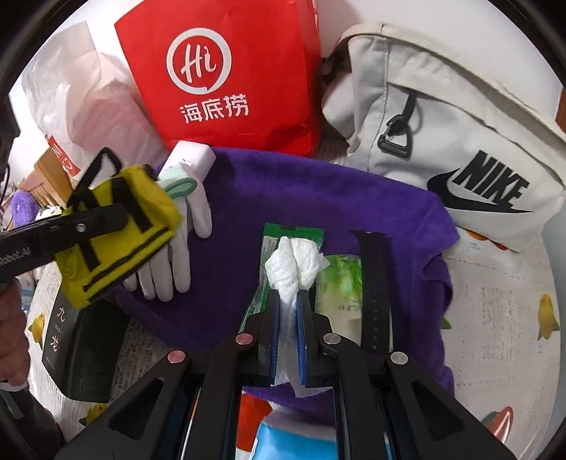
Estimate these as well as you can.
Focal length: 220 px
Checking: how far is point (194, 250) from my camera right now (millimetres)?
~208 millimetres
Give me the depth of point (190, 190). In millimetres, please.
~191 millimetres
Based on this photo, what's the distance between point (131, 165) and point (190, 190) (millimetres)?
~180 millimetres
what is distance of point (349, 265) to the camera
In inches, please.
~6 inches
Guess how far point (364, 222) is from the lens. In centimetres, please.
~20 centimetres
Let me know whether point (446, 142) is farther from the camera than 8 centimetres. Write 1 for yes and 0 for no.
1
